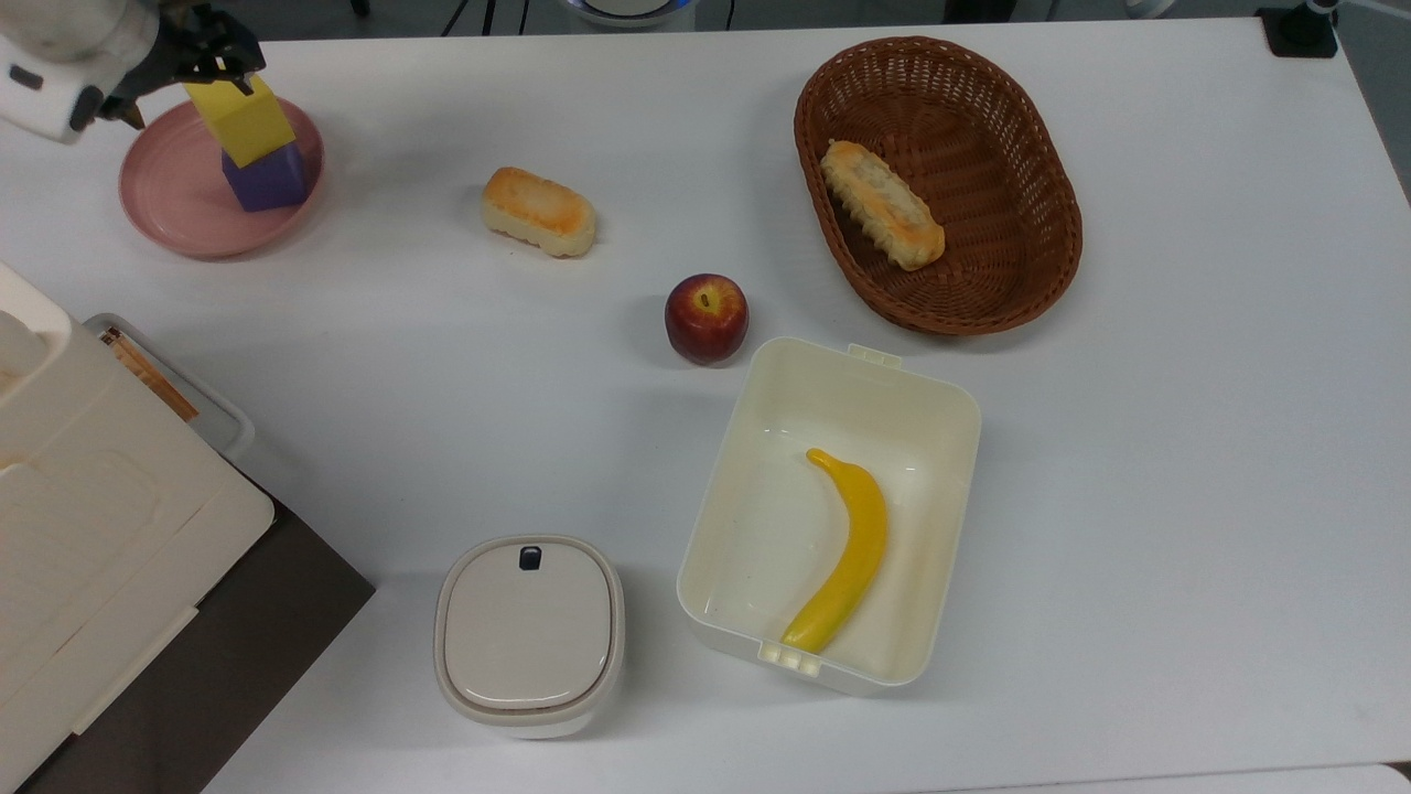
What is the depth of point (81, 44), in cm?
60.6
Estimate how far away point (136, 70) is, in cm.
67.3
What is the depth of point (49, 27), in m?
0.579
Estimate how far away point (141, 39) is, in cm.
64.6
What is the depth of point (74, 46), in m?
0.604
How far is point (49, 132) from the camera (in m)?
0.630
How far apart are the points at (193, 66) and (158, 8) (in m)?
0.064
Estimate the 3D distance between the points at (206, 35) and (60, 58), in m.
0.135
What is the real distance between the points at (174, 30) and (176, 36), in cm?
0.5
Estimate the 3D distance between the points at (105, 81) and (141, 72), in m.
0.041
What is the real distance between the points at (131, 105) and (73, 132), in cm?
13.2
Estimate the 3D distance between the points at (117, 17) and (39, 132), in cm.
9.3
